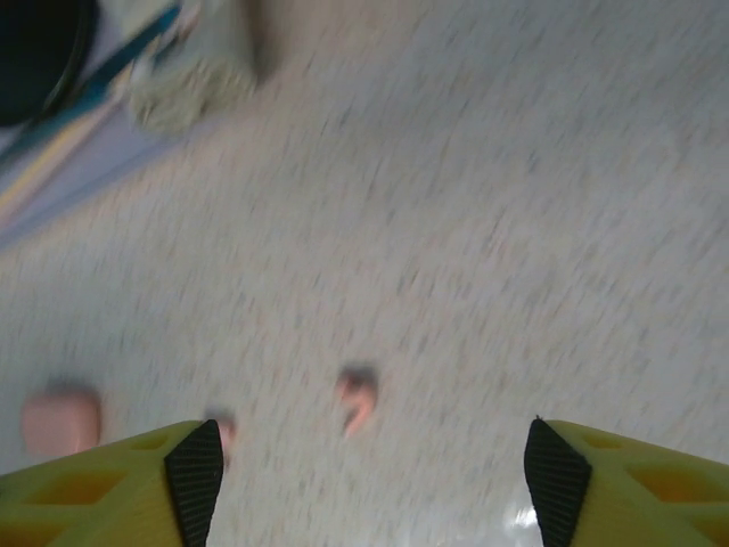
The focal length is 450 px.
**Question:** How far away does the point at (267, 310) sit from the point where this was shot? Tell me briefly.
**Answer:** 259 mm.

**Question:** What's the camera depth reading for the point at (345, 293)? Tell me briefly.
**Answer:** 242 mm or so.

**Question:** How much distance lies between the point at (72, 145) and the point at (627, 494), point to point? Tell me briefly.
**Answer:** approx 353 mm

**Question:** How much distance lies between the point at (525, 132) and the point at (345, 293), point to point? Tell me briefly.
**Answer:** They're about 121 mm apart.

